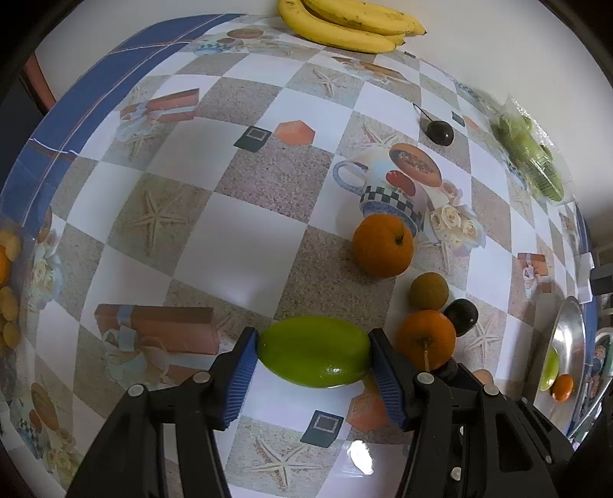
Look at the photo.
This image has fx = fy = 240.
the point at (218, 259) distance from viewpoint (metres): 0.132
point-to-point distance the point at (362, 455)–the point at (179, 264) (metres): 0.171
the point at (246, 119) depth value (metres): 0.154
depth at the point at (362, 455) (metres): 0.119
the point at (423, 166) or the point at (179, 264) in front: point at (179, 264)
